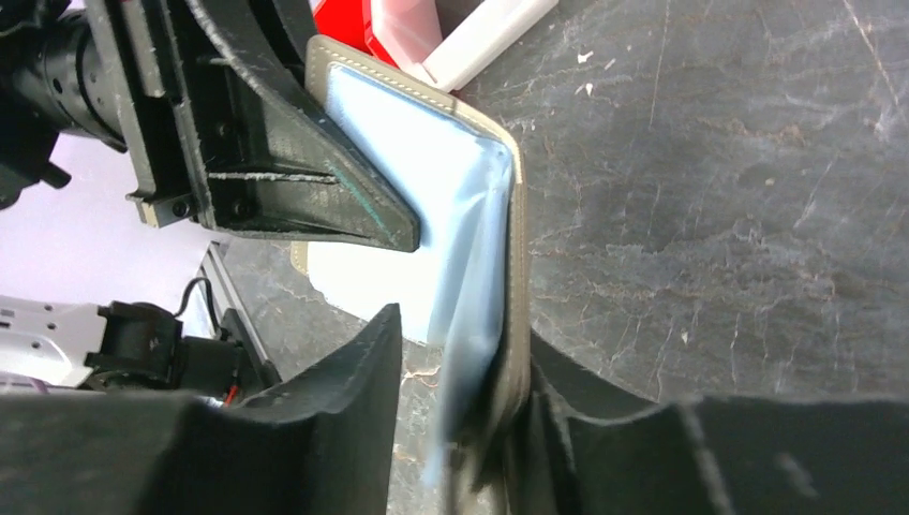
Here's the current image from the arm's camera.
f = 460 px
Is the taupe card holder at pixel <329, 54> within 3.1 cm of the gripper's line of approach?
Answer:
No
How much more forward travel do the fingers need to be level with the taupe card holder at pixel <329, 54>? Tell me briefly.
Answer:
About 6.8 cm along the axis.
